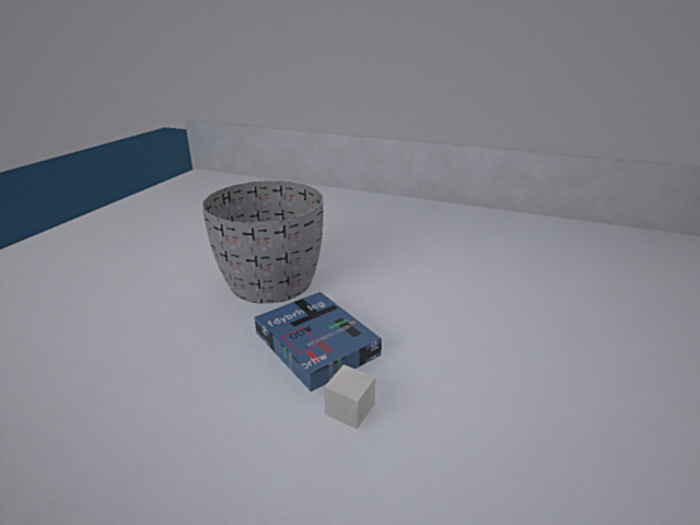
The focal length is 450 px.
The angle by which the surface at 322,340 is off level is 0°.
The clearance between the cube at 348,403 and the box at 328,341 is 1.0 in.
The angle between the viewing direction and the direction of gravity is 62°.
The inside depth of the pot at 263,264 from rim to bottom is 6.6 in.
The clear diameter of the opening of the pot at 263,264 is 8.5 in.
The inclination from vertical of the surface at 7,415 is 90°.
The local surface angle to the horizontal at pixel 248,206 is 86°.
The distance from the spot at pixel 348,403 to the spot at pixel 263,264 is 12.1 in.
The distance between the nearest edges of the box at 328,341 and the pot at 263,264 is 1.7 in.
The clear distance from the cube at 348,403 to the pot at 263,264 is 9.5 in.
